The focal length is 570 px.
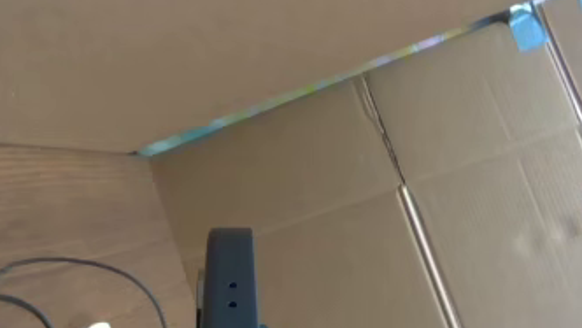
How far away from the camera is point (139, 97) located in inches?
29.20

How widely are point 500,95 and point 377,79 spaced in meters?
0.207

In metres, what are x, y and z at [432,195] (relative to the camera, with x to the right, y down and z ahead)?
(0.242, 0.055, 1.017)

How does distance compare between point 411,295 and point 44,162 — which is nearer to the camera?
point 44,162

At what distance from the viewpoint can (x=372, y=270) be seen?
3.382ft

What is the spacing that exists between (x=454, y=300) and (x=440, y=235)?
0.369ft

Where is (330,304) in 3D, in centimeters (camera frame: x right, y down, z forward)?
(6.9, 25.3, 104.2)

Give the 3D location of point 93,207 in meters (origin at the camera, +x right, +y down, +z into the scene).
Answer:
(-0.305, 0.068, 0.855)

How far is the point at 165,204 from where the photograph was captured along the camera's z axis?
1.111 meters

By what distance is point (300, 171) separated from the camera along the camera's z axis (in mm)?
1062

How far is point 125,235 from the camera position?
920 mm

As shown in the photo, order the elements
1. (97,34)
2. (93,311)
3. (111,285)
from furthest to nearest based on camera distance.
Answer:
(111,285) > (93,311) > (97,34)

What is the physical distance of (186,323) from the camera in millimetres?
1019

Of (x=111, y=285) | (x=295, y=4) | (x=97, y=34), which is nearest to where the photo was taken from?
(x=97, y=34)

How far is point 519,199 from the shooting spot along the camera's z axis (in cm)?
99.2

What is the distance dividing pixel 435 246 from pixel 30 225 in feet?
2.174

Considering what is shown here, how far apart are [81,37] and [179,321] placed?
0.635m

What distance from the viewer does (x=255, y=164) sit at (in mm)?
1080

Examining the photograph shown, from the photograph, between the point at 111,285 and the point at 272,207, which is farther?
the point at 272,207

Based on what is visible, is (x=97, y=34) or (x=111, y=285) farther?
(x=111, y=285)

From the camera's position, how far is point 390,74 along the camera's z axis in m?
1.036

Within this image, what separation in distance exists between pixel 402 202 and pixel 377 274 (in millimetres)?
135

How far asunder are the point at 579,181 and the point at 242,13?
2.211 ft
